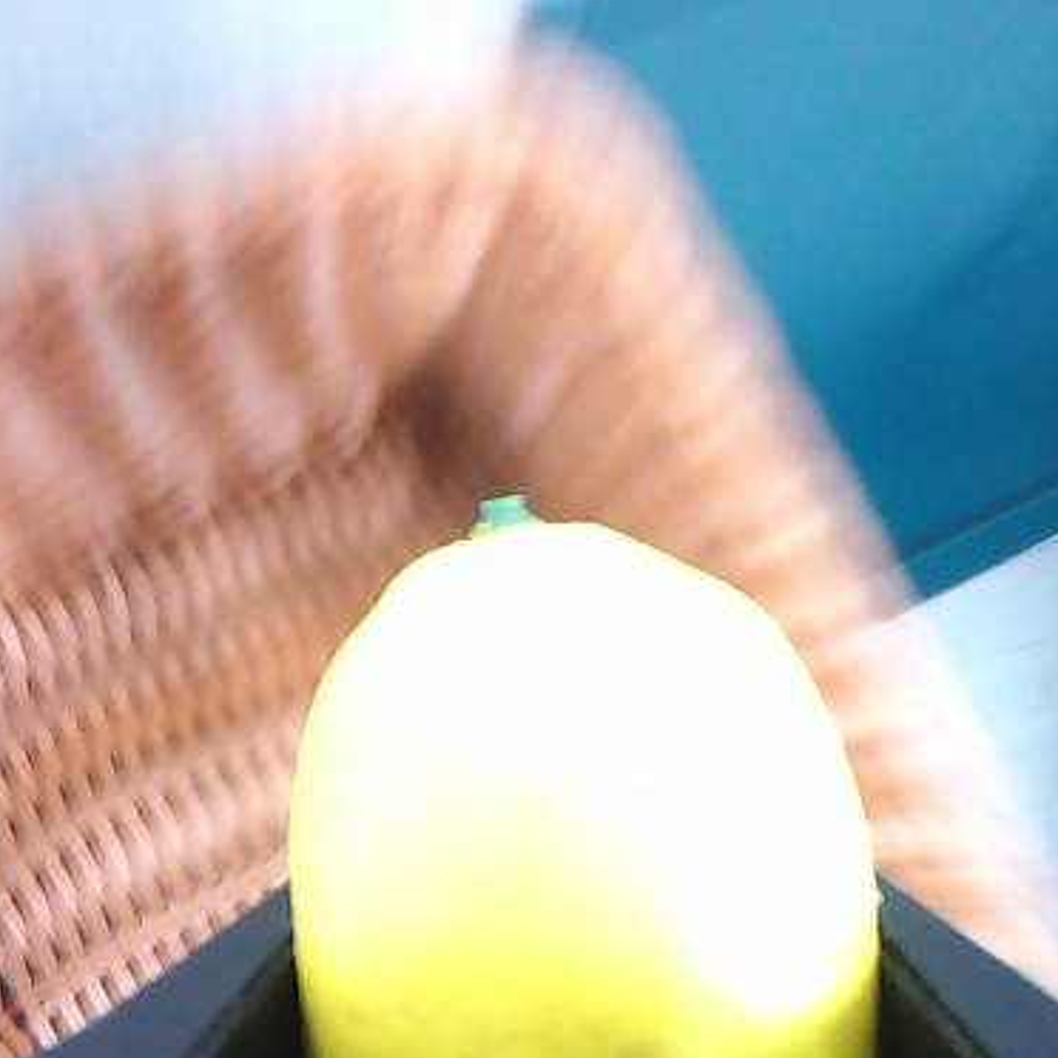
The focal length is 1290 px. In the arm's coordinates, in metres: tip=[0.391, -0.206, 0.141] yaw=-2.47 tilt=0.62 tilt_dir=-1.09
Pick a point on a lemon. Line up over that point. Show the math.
Lemon: at (590, 925)
Spot straight below the gripper: (584, 900)
Gap right in the image ≈ -0.005 m
Gap up in the image ≈ -0.003 m
Image right, in the arm's axes = (cos(yaw), sin(yaw)) = (cos(-2.47), sin(-2.47)) = (-0.783, -0.622)
Image up, in the arm's axes = (-sin(yaw), cos(yaw)) = (0.622, -0.783)
Move = gap right × image right + gap up × image up = -0.005 × (-0.783, -0.622) + (-0.003) × (0.622, -0.783) = (0.002, 0.005) m
Target = tip + move = (0.391, -0.206) + (0.002, 0.005) = (0.393, -0.201) m
Distance to move = √(0.002² + 0.005²) = 0.005 m
Lined up already (within 0.02 m)? 0.005 < 0.02, so yes
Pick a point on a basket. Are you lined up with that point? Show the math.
Basket: at (27, 726)
Spot straight below the gripper: (584, 900)
Gap right in the image ≈ -0.092 m
Gap up in the image ≈ 0.039 m
Image right, in the arm's axes = (cos(yaw), sin(yaw)) = (cos(-2.47), sin(-2.47)) = (-0.783, -0.622)
Image up, in the arm's axes = (-sin(yaw), cos(yaw)) = (0.622, -0.783)
Move = gap right × image right + gap up × image up = -0.092 × (-0.783, -0.622) + 0.039 × (0.622, -0.783) = (0.096, 0.027) m
Target = tip + move = (0.391, -0.206) + (0.096, 0.027) = (0.487, -0.179) m
Distance to move = √(0.096² + 0.027²) = 0.100 m
Lined up (within 0.02 m)? 0.100 ≥ 0.02, so no
